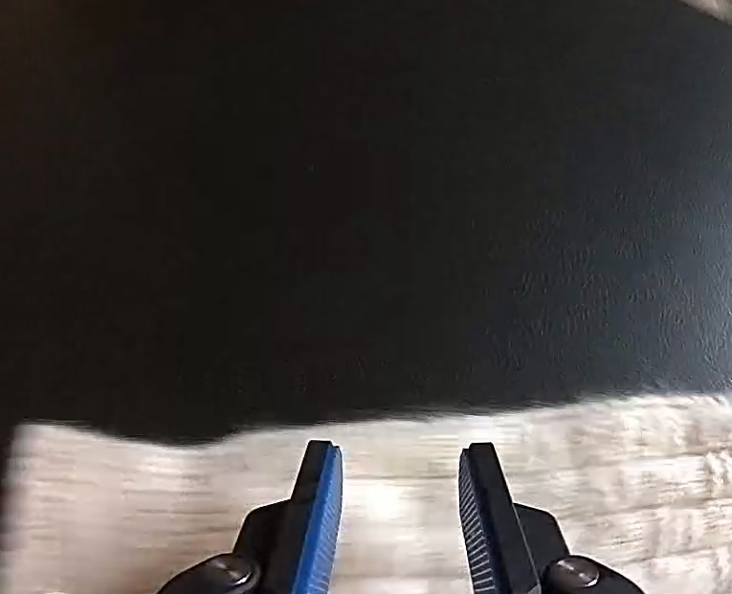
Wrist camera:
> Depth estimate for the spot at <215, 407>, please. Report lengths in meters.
0.186 m
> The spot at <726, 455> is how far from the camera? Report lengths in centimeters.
17.0 cm
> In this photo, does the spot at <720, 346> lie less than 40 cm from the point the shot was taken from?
yes
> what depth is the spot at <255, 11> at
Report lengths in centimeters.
31.9 cm
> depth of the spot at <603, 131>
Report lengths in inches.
10.1 in
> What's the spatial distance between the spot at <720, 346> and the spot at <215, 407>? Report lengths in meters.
0.185 m
